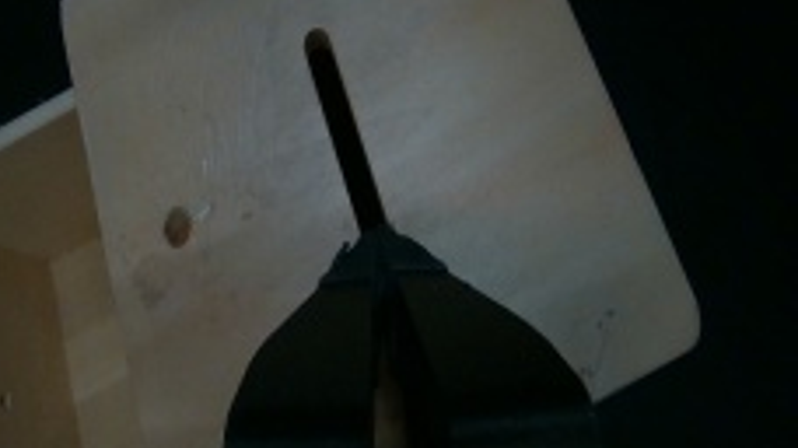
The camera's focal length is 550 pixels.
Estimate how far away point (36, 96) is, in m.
0.288
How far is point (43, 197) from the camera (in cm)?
21.7
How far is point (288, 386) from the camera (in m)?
0.081
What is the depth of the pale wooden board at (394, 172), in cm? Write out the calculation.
True size ≈ 14.6 cm
Endpoints: (118, 294), (601, 81)
Size in the image = √((601 - 118)² + (294 - 81)²) = 528 px
Depth = focal length · true size / size in the image = 550 · 14.6 / 528 = 15.2 cm
